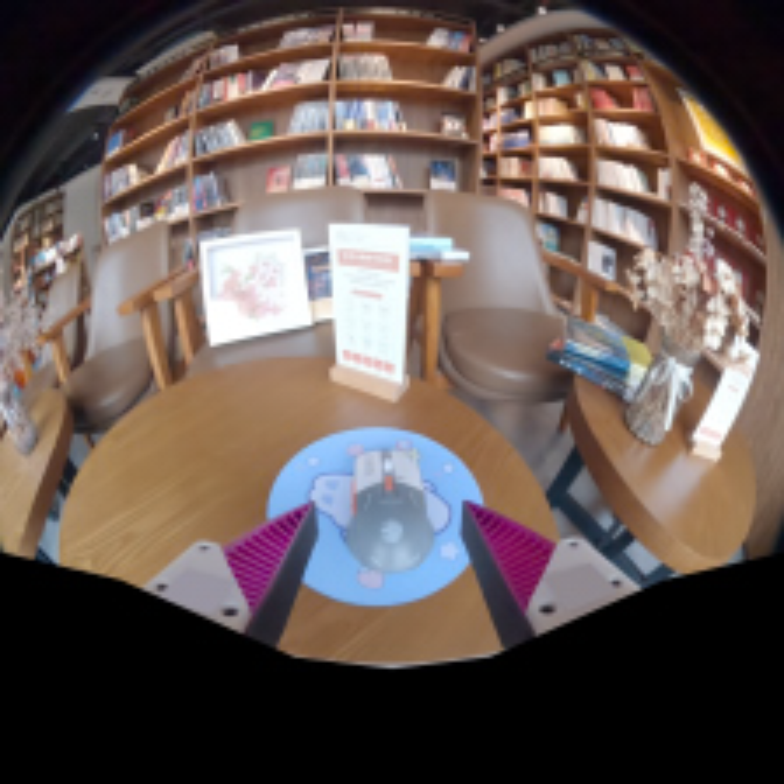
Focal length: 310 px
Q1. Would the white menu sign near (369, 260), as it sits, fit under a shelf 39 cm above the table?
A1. Yes

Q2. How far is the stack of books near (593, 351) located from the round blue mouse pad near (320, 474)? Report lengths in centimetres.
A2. Just about 48.5 cm.

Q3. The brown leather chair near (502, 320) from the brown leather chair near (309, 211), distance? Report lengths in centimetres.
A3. Best guess: 69.3 cm.

